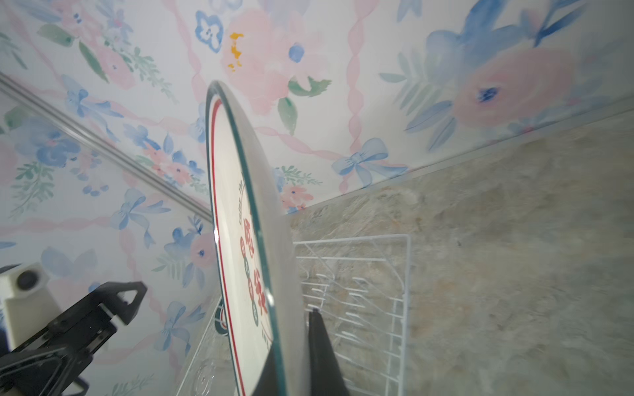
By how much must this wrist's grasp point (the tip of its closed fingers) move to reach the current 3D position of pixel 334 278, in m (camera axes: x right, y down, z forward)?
(0.076, 0.111, 0.385)

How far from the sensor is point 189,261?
0.875 meters

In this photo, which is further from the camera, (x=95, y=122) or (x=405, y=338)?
(x=95, y=122)

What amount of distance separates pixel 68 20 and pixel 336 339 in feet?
2.701

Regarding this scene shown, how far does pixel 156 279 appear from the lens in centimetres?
78.2

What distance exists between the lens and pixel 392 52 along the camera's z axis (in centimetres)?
35.9

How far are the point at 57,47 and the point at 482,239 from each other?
966mm

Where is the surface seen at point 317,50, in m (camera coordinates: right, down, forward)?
(0.029, -0.240, 0.387)

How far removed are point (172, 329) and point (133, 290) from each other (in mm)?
590

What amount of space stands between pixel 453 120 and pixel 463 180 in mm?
105

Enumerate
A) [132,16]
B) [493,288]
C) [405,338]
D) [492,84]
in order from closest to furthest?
[493,288] < [405,338] < [492,84] < [132,16]

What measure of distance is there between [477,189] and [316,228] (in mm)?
370

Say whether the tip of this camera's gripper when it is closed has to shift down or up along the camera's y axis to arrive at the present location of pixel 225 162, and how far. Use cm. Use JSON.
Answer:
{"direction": "up", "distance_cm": 7.7}

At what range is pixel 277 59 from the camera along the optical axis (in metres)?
0.416

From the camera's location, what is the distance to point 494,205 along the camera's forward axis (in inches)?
13.69

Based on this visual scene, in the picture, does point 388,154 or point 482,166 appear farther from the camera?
point 388,154

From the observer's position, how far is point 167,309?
78.3 centimetres

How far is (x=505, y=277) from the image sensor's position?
0.956 ft

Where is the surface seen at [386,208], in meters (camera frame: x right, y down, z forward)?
(0.191, 0.021, 0.489)

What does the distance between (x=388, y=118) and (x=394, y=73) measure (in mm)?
83

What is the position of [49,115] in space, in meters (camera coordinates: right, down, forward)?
(-0.777, -0.244, 0.689)

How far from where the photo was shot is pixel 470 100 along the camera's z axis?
0.380m

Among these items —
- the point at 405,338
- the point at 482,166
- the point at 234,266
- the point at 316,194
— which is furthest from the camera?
the point at 316,194

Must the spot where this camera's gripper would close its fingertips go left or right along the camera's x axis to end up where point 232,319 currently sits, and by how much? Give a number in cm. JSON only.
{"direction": "left", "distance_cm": 6.1}

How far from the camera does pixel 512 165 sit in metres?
0.361

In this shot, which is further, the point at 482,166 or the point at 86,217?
the point at 86,217

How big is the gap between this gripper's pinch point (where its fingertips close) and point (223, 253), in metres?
0.148
